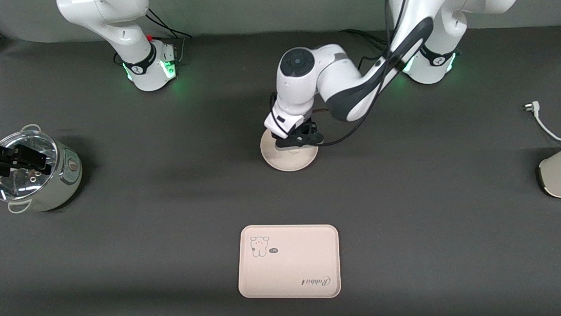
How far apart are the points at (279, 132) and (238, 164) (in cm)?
39.1
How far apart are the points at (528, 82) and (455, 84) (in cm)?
26.3
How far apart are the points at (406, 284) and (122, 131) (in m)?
1.084
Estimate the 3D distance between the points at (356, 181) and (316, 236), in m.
0.230
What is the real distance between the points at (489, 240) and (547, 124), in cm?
48.4
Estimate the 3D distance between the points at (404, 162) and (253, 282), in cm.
62.8
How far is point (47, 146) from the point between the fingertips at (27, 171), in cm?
41.6
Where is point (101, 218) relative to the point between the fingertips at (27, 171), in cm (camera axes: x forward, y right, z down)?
40.1, -6.1, 13.9
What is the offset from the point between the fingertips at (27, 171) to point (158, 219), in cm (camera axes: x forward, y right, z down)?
38.7, 13.2, 13.9
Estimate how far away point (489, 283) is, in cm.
97.6
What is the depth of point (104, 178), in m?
1.152
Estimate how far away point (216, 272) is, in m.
1.025
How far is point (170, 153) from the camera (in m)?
1.172
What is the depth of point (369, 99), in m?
0.696
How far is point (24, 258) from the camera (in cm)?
106.9
